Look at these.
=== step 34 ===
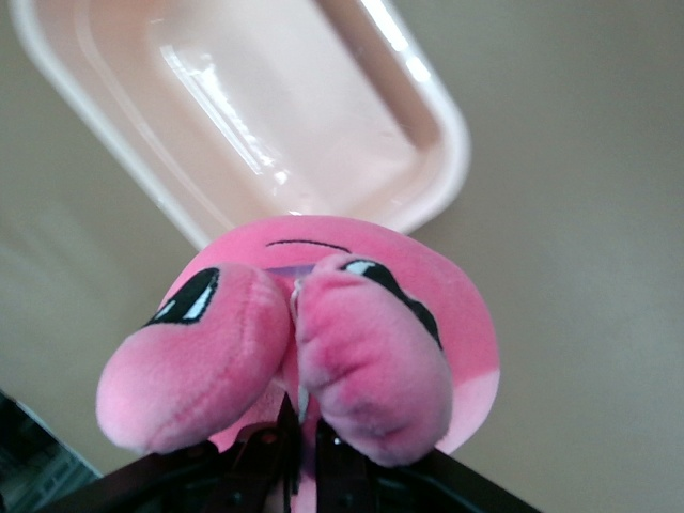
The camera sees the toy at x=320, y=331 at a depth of 9.6cm.
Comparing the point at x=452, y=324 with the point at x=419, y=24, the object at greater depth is the point at x=419, y=24.
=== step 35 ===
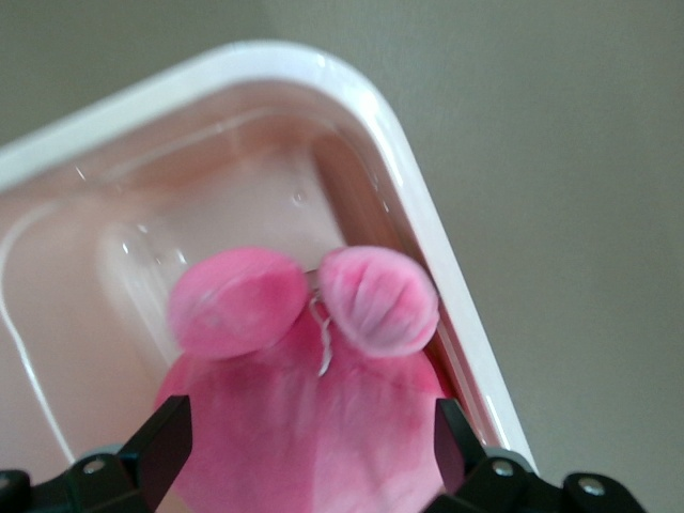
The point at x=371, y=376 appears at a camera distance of 18.9cm.
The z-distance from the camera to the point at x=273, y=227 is 30.1cm.
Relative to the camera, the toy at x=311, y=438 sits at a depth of 18.5cm.
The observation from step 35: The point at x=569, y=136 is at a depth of 30.1cm.
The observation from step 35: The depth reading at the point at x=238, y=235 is 30.1cm.
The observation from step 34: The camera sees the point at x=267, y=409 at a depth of 12.9cm.
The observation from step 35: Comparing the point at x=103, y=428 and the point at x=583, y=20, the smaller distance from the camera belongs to the point at x=103, y=428.
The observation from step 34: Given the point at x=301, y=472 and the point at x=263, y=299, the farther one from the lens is the point at x=301, y=472.
